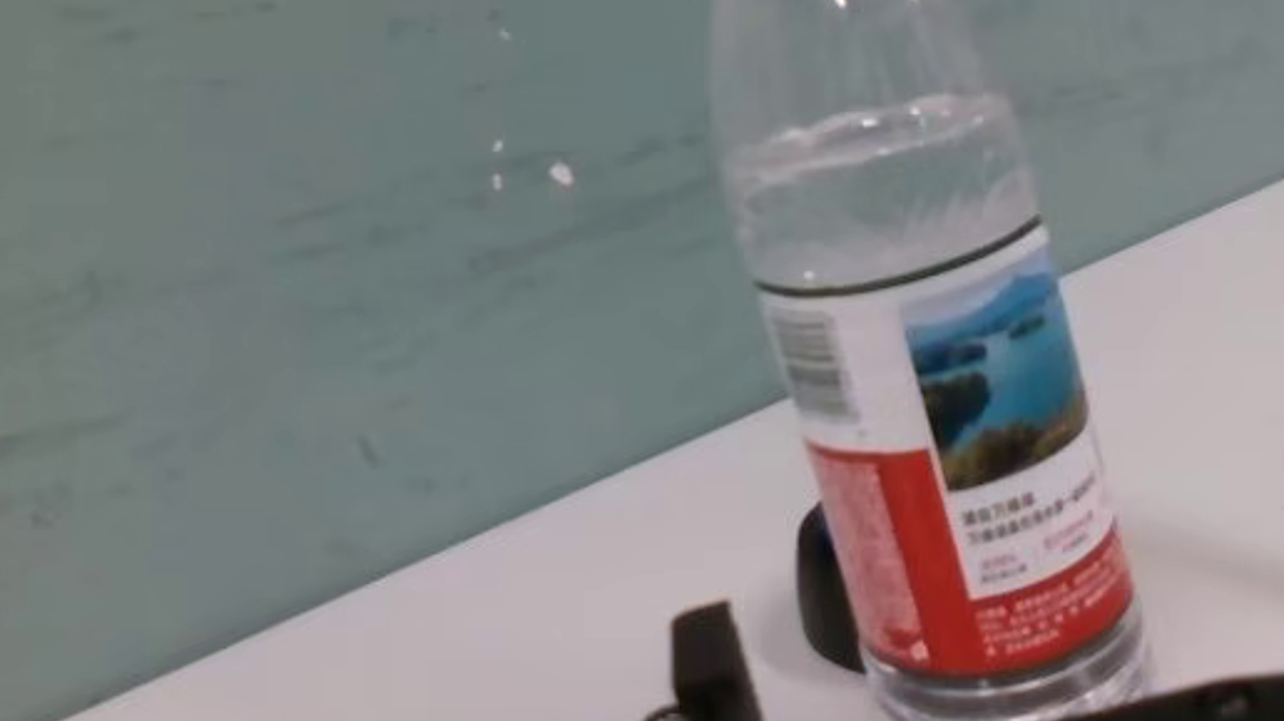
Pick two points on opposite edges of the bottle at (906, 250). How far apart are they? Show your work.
Real span ~ 5.9 cm
Edges: (759, 294), (1036, 212)
Apparent span = sqrt((1036 - 759)**2 + (294 - 212)**2) = 289 px
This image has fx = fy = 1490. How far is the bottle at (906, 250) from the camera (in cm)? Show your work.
Distance = focal length * real span / apparent span = 1490 * 5.9 / 289 = 30.4 cm
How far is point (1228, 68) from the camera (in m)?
0.734
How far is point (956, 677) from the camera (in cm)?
31.8
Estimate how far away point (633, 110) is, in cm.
59.7
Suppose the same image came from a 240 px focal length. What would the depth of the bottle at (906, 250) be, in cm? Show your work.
Distance = focal length * real span / apparent span = 240 * 5.9 / 289 = 4.9 cm
